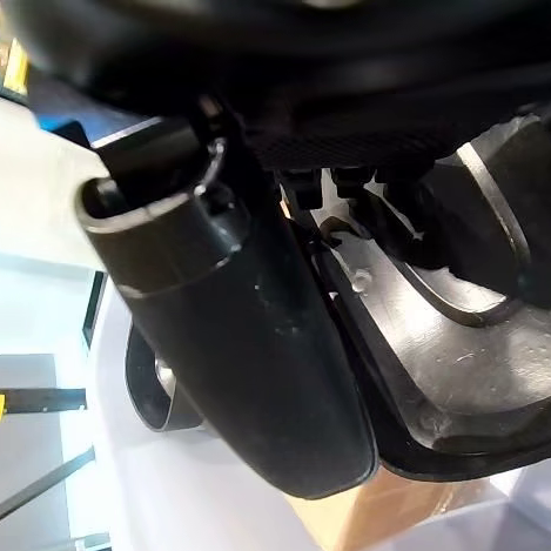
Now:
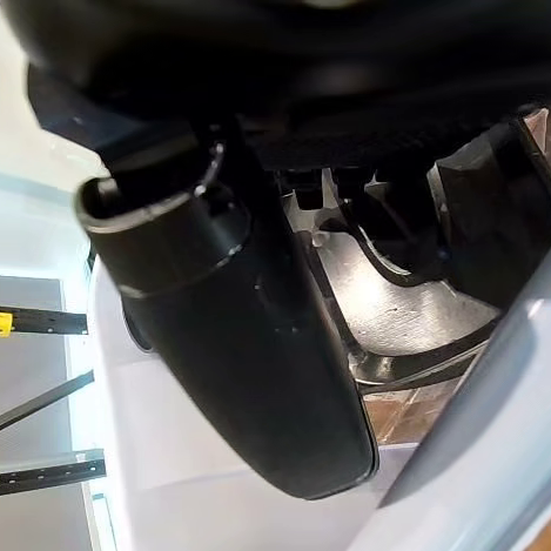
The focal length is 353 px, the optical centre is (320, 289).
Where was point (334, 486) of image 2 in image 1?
on the gripper
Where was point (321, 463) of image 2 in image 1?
on the gripper
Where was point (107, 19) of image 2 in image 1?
on the gripper
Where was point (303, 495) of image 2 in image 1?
on the gripper
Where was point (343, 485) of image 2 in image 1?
on the gripper
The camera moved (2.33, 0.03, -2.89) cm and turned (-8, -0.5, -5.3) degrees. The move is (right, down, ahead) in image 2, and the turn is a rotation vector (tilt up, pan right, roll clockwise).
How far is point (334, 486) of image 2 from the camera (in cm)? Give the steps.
Match in image 1: it moves with the camera, so can't triangulate
Depth by eye: about 9.2 cm
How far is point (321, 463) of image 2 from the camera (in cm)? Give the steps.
Match in image 1: it moves with the camera, so can't triangulate
Depth by eye: about 8.5 cm
